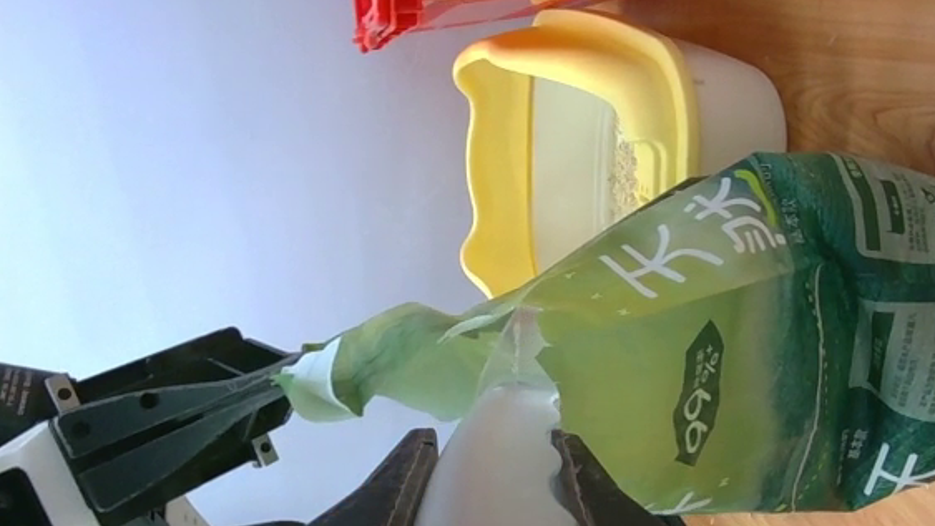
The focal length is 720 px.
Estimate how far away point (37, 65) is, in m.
0.732
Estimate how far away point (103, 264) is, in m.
0.829
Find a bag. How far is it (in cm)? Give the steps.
Location: (832, 331)
Edges: (715, 176), (724, 509)
Span in the image = sqrt((724 - 715)^2 + (509 - 176)^2) = 333 px
Actual span ≈ 11.8 cm
Distance = focal length * actual span / span in the image = 720 * 11.8 / 333 = 25.5 cm
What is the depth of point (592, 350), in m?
0.206
